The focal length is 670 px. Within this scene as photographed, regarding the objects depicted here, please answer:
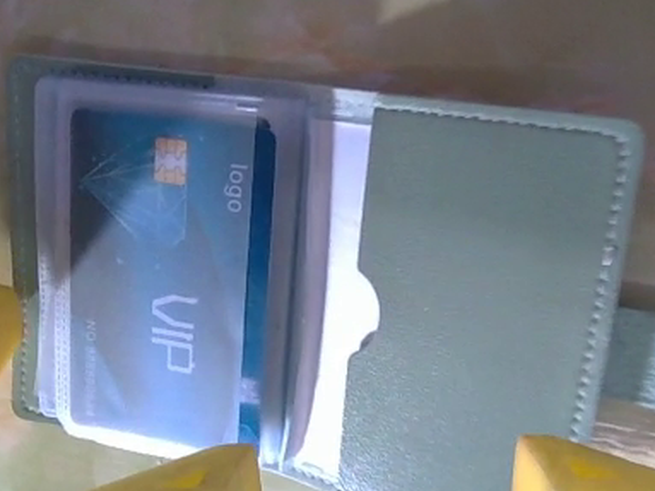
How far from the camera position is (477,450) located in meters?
0.16

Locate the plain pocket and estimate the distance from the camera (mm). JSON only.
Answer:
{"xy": [489, 313], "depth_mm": 153}

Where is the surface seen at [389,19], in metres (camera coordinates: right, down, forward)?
(0.015, -0.053, 0.154)

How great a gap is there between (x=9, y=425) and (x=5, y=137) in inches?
3.51

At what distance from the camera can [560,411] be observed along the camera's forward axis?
0.15m

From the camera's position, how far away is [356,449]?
17.1 cm

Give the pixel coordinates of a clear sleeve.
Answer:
(216, 108)

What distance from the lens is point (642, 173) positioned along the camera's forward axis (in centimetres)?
14.4

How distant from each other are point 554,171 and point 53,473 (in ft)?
0.57

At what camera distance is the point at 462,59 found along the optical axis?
0.15m

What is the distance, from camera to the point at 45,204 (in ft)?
0.59

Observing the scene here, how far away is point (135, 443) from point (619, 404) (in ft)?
0.41

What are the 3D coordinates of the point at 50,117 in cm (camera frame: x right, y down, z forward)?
(-7.0, -3.3, 17.2)

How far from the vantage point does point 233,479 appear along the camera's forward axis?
0.08 meters

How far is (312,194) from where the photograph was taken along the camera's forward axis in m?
0.16

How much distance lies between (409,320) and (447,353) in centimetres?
1.2

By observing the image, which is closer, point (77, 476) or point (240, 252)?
point (240, 252)

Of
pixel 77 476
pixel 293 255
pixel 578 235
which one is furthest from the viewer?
pixel 77 476
